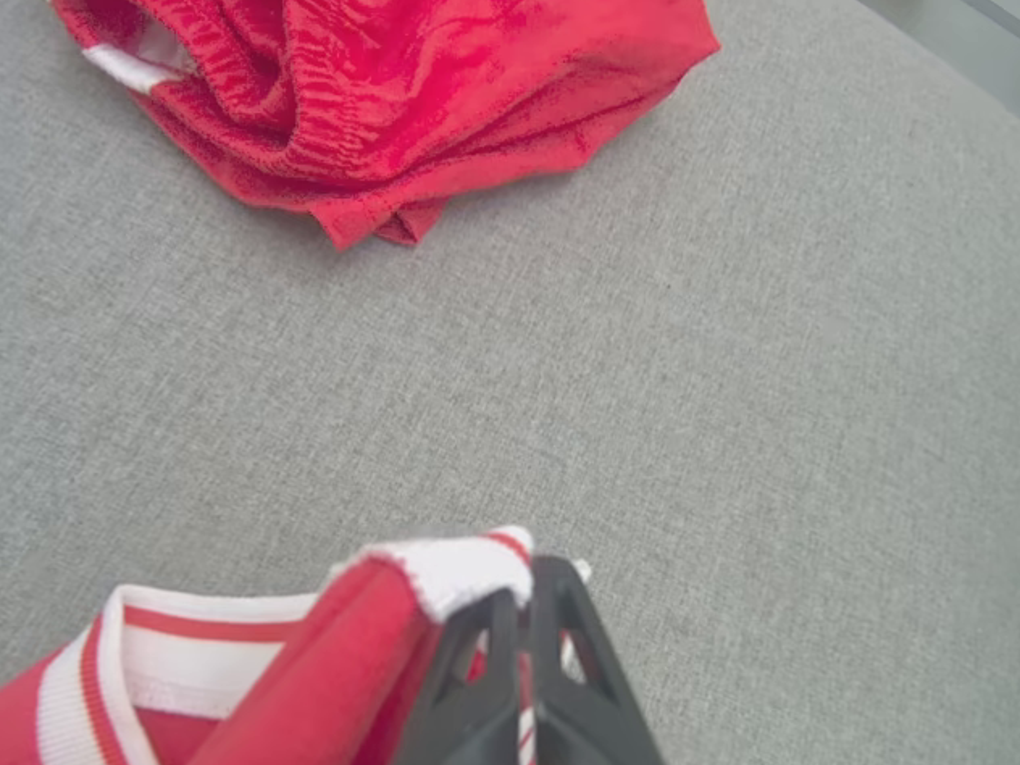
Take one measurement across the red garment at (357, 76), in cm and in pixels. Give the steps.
Real size ≈ 17.0 cm
Edges: (115, 76), (681, 76)
Size in pixels = 681 - 115 = 566 px
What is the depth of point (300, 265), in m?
0.23
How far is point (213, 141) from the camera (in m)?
0.22
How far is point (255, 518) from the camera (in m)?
0.20
